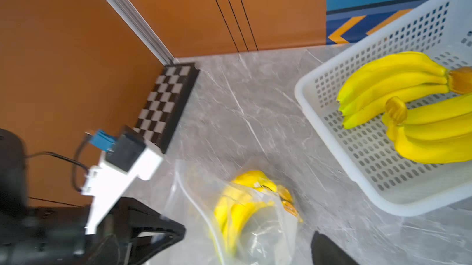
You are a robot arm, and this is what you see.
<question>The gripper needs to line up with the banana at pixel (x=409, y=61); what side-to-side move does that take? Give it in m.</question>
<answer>0.327m right.</answer>
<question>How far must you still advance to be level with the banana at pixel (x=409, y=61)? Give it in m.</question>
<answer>0.289m.</answer>
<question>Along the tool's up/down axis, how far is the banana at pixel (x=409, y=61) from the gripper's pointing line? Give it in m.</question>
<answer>0.041m up.</answer>
